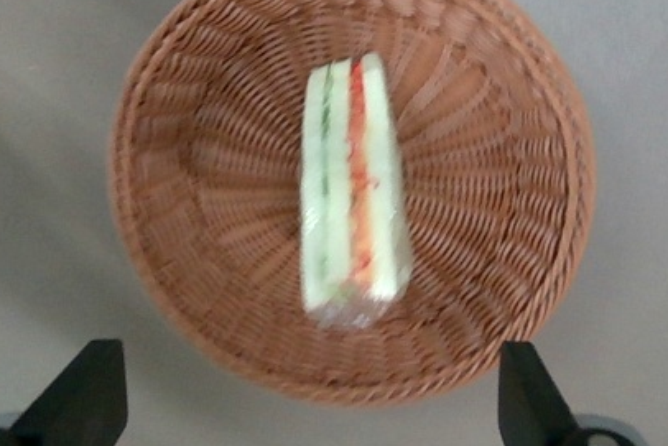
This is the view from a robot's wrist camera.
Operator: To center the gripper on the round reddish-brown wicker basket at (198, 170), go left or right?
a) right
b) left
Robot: b
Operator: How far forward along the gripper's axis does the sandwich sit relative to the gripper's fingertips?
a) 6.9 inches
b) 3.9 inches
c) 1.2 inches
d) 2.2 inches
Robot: a
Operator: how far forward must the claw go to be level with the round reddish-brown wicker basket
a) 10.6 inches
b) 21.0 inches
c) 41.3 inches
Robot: a
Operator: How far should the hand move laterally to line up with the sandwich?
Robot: 0.3 inches right
